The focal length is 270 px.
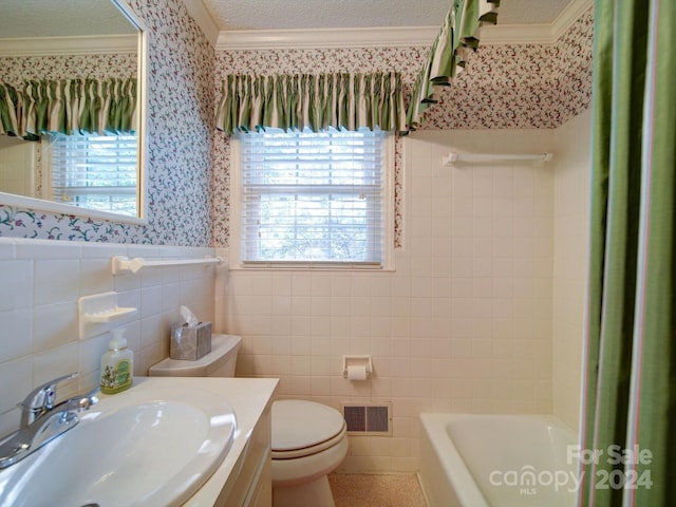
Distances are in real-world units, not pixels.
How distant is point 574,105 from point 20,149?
225cm

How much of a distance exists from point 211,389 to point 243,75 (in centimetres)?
162

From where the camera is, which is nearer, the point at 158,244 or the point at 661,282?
the point at 661,282

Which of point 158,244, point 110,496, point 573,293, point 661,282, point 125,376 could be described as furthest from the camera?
point 573,293

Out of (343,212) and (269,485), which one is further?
(343,212)

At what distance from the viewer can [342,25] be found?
1528 millimetres

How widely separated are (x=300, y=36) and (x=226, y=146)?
2.52ft

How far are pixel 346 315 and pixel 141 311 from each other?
99 centimetres

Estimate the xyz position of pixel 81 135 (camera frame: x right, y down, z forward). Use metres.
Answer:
(-0.80, -0.37, 0.84)

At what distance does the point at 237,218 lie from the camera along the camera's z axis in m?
1.63

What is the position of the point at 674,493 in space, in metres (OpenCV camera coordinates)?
(0.51, 0.36, 0.40)

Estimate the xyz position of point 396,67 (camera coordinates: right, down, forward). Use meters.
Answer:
(0.34, -1.09, 1.56)

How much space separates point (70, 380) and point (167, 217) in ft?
2.26

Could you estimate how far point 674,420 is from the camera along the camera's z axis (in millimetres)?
396

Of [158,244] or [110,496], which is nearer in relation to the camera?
[110,496]

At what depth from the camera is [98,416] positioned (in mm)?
650

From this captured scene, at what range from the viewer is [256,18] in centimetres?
148

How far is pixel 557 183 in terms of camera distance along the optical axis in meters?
1.55

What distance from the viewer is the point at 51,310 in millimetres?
691

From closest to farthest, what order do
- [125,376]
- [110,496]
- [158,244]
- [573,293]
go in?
1. [110,496]
2. [125,376]
3. [158,244]
4. [573,293]

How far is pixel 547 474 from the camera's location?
1400mm

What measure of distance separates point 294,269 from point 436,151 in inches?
43.0

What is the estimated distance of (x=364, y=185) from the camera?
5.35ft
